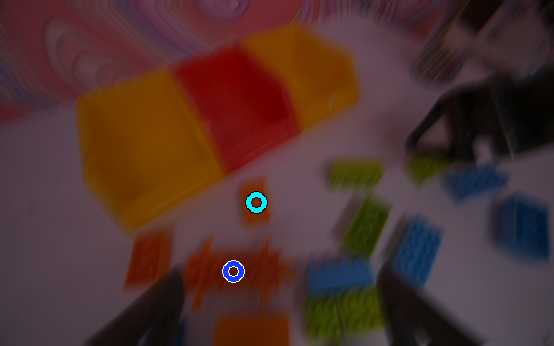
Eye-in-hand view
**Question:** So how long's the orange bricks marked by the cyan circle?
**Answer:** roughly 2.0 in

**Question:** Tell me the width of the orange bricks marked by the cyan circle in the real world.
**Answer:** roughly 1.3 in

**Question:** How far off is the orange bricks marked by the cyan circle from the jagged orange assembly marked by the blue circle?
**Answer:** roughly 2.9 in

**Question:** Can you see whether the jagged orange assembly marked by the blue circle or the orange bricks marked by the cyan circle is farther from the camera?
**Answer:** the orange bricks

